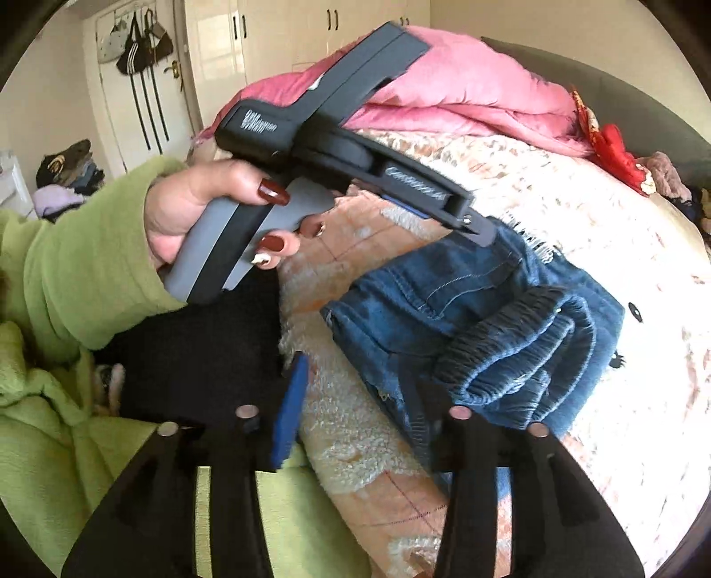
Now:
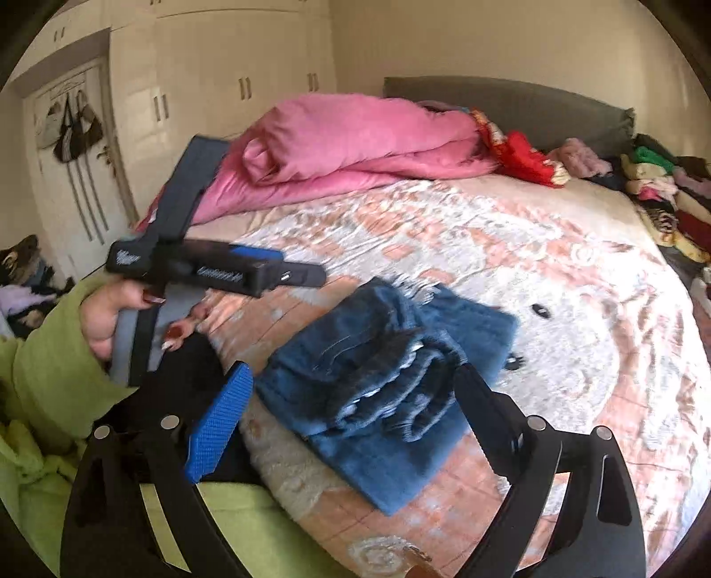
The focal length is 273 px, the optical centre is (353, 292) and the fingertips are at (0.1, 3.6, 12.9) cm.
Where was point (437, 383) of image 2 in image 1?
[555, 363]
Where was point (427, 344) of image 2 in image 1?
[565, 310]
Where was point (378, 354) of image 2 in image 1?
[508, 307]
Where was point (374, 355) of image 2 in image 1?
[503, 308]
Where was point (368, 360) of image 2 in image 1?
[494, 312]
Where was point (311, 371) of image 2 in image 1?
[417, 310]
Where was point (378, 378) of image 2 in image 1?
[515, 339]
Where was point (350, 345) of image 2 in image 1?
[470, 288]
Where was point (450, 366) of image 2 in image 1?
[573, 345]
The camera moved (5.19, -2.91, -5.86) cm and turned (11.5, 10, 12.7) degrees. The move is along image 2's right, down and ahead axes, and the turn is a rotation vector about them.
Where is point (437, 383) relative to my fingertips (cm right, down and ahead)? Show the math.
Match in image 1: (555, 363)
Lens distortion: too large to triangulate
Depth by eye ≈ 21.3 cm
Right of the camera ≈ 7.1 cm
Down from the camera ≈ 7.7 cm
Offset = (right, down, depth) - fingertips = (7.1, 7.7, 21.3) - (0.1, 3.6, 12.9) = (7.0, 4.1, 8.4) cm
Between the fingers? no
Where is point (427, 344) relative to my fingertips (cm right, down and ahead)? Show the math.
Match in image 1: (565, 310)
Lens distortion: too large to triangulate
Depth by eye ≈ 20.9 cm
Right of the camera ≈ 5.9 cm
Down from the camera ≈ 4.1 cm
Offset = (right, down, depth) - fingertips = (5.9, 4.1, 20.9) - (0.1, 3.6, 12.9) = (5.8, 0.5, 8.0) cm
Between the fingers? no
